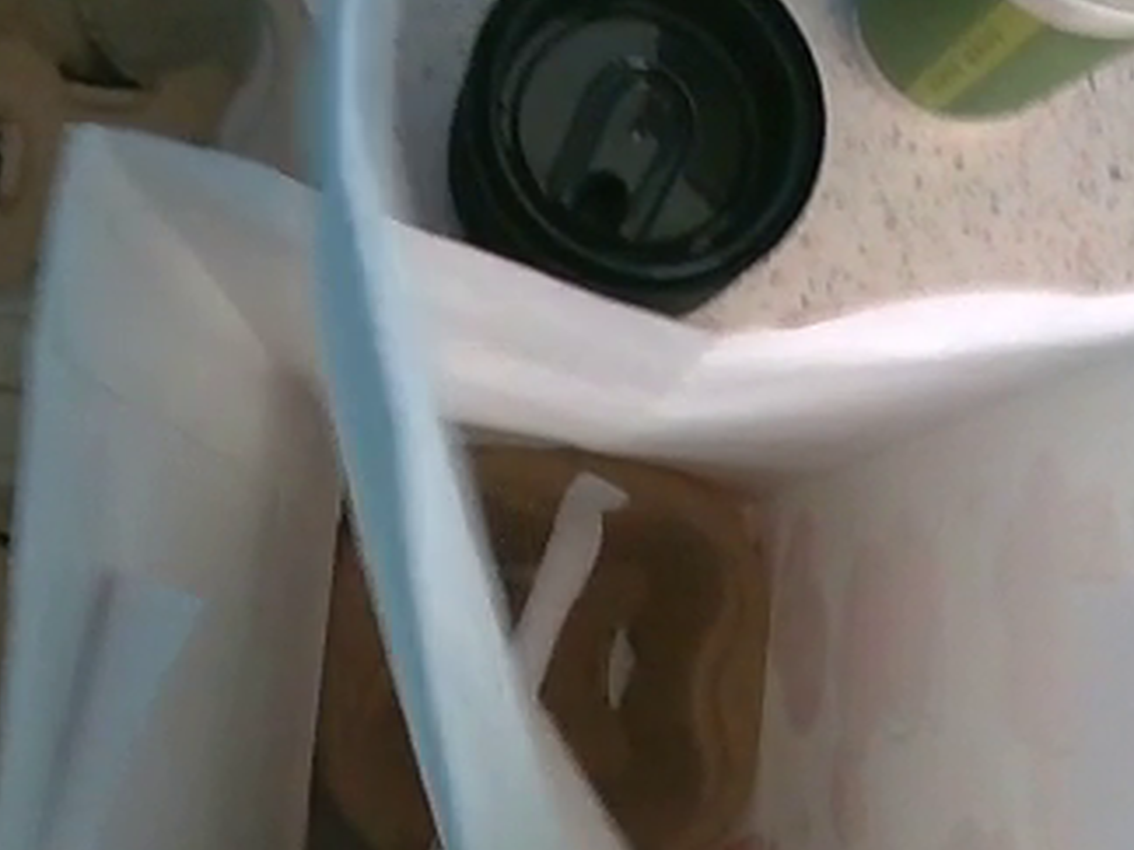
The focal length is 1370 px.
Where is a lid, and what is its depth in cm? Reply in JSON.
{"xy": [635, 152], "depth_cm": 34.3}
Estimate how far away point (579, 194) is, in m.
0.339
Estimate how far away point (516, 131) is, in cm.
32.8
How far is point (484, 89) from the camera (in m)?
0.319
